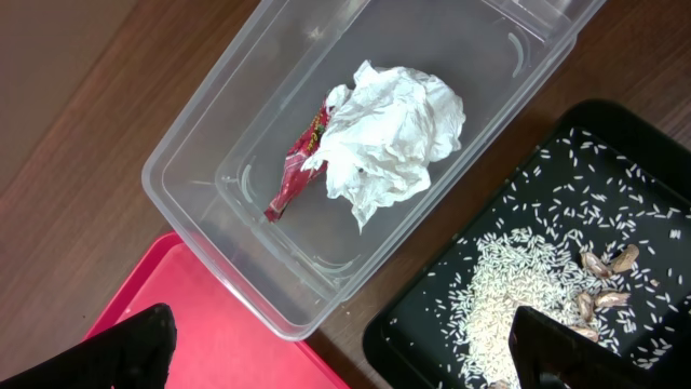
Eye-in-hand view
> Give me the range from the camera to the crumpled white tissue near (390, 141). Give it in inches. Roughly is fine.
12 inches
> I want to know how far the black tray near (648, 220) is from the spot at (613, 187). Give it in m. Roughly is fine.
0.03 meters
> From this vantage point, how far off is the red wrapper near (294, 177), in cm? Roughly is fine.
33 centimeters
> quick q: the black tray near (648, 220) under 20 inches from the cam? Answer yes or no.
yes
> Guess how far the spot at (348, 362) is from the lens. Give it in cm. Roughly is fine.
33 centimeters
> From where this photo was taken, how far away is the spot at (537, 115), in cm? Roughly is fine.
30 centimeters
